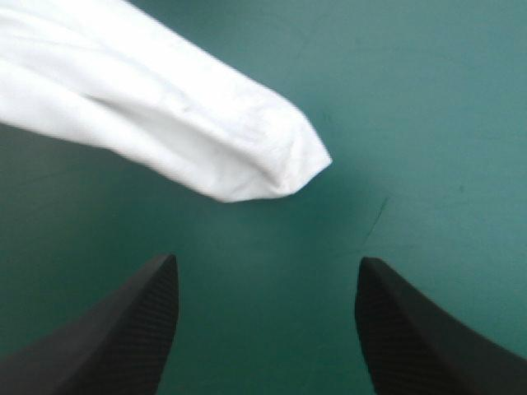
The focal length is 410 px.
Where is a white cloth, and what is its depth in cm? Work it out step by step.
Location: (95, 74)
Opposite edges: (136, 160), (181, 37)
Size in the image = sqrt((181 - 136)^2 + (160 - 37)^2) = 131 px
Actual size: about 6.4 cm
Distance = focal length * actual size / size in the image = 410 * 6.4 / 131 = 20.0 cm
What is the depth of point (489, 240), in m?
0.202
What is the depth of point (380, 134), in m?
0.201
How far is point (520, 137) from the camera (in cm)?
19.6
